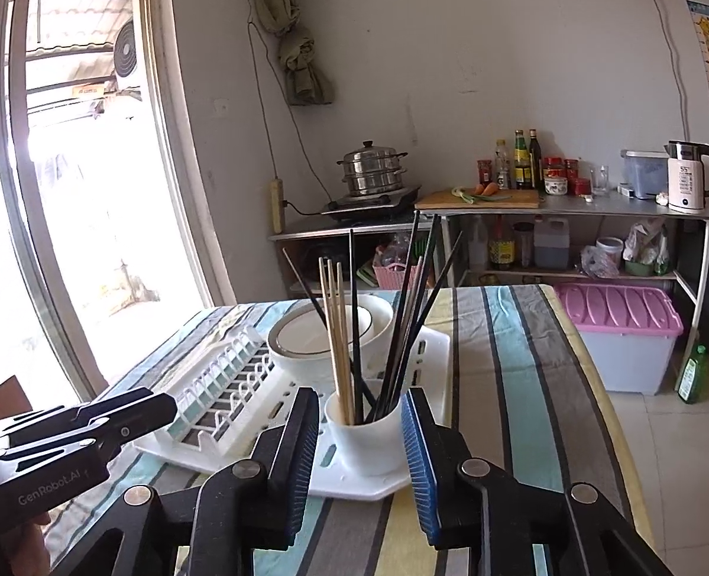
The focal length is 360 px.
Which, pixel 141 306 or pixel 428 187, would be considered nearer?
pixel 428 187

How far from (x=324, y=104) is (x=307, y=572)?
1.876m

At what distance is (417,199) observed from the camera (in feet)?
5.284

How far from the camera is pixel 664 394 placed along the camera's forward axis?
3.321ft

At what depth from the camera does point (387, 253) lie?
143.3cm

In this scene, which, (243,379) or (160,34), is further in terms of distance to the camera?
(160,34)

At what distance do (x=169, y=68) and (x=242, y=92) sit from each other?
1.148 ft

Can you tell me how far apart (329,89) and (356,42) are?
28.6 centimetres

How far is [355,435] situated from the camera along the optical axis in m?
0.274

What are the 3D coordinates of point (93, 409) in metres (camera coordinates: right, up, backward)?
(-0.156, -0.070, -0.167)

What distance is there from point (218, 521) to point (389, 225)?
126.3 cm

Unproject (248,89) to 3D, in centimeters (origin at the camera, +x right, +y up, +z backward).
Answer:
(-45.6, 86.4, -136.5)

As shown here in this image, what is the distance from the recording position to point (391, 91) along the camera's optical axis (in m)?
1.550

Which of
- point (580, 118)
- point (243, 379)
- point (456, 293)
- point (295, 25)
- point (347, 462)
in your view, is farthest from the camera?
point (295, 25)

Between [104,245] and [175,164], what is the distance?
2.026 meters

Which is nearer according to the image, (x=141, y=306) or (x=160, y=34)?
(x=160, y=34)

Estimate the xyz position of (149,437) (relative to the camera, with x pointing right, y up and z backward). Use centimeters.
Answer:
(-25.5, -18.2, -37.3)

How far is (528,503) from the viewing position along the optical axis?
0.065 meters

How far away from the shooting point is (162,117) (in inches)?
44.88

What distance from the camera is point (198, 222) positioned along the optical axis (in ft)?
4.322

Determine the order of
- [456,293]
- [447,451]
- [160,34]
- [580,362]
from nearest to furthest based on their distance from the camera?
1. [447,451]
2. [580,362]
3. [456,293]
4. [160,34]

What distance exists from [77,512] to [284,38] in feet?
6.415

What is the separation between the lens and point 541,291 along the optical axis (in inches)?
22.45
